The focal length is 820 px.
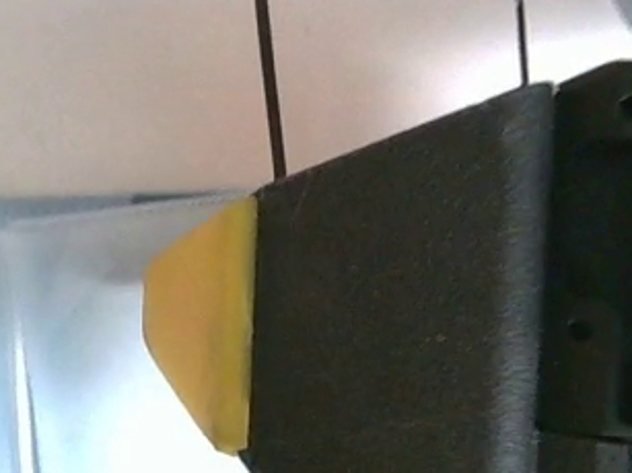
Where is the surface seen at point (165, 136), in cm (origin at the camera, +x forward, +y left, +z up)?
(18.3, 3.4, 2.2)

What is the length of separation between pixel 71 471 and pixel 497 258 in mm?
109

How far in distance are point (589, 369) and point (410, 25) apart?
156mm

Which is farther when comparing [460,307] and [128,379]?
[128,379]

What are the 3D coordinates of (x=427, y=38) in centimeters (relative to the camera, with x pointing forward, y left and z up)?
(23.5, -3.1, 5.6)

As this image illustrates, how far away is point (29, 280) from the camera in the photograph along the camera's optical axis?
0.164 m

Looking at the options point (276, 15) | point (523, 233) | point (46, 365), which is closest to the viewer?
point (523, 233)

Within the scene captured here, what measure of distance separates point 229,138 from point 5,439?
0.084 metres

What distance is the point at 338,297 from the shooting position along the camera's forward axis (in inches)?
3.85

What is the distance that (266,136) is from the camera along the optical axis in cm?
20.1

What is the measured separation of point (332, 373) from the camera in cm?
9.8

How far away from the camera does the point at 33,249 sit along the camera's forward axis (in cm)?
16.4

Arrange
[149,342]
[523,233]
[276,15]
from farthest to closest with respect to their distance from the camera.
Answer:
[276,15] → [149,342] → [523,233]

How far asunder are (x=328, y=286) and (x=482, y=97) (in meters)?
0.167

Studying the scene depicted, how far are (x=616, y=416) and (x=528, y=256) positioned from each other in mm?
21

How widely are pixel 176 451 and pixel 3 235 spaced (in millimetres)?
62

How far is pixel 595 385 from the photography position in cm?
9.4

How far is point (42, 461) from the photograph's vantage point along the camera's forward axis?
0.162 metres

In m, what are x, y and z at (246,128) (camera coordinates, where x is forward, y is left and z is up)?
(0.197, 0.017, 0.026)

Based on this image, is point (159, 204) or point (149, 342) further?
point (159, 204)

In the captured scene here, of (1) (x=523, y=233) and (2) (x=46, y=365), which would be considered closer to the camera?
(1) (x=523, y=233)

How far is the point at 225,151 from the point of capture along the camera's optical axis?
0.634ft

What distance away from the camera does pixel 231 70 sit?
0.194 metres
